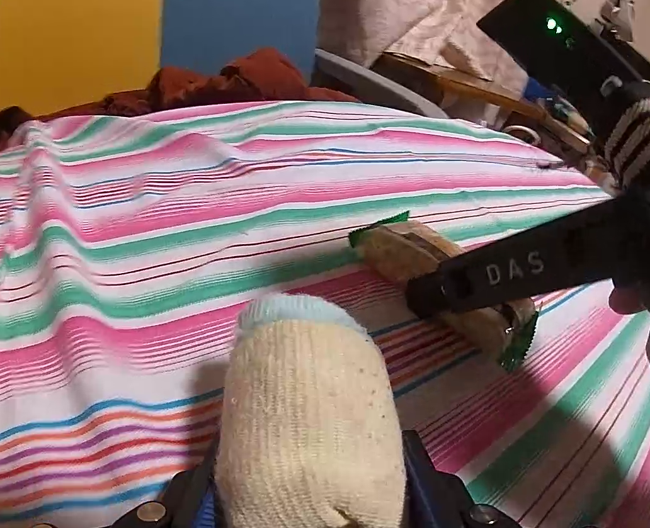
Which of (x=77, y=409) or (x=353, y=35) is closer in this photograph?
(x=77, y=409)

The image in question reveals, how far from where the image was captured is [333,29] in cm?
90.1

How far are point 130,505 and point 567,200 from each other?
51.7cm

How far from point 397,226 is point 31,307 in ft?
0.608

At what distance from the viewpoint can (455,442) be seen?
132 millimetres

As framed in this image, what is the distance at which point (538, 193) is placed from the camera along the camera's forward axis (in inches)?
15.55

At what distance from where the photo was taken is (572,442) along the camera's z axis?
140 mm

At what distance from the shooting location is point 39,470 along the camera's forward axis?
8.5 centimetres

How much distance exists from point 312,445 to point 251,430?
1.5 cm

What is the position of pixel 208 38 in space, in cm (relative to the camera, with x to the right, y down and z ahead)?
(-24.8, -51.3, 72.9)

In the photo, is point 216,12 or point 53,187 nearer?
point 53,187

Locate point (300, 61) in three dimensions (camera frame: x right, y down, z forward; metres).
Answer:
(-0.057, -0.502, 0.861)

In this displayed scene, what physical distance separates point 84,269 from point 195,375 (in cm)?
7.9

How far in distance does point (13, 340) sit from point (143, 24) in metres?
0.798

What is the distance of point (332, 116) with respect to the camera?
1.255 feet

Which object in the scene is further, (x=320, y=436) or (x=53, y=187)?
(x=53, y=187)

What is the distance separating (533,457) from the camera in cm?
13.1

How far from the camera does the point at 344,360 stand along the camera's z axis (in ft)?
0.329

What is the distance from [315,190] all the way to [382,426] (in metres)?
0.194

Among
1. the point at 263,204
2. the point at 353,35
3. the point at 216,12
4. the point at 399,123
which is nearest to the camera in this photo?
the point at 263,204

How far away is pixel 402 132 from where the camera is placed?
1.315 feet

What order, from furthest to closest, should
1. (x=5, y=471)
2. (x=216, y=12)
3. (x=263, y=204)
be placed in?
(x=216, y=12) → (x=263, y=204) → (x=5, y=471)

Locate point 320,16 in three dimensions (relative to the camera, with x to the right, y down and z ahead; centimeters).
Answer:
(-0.7, -67.7, 89.4)
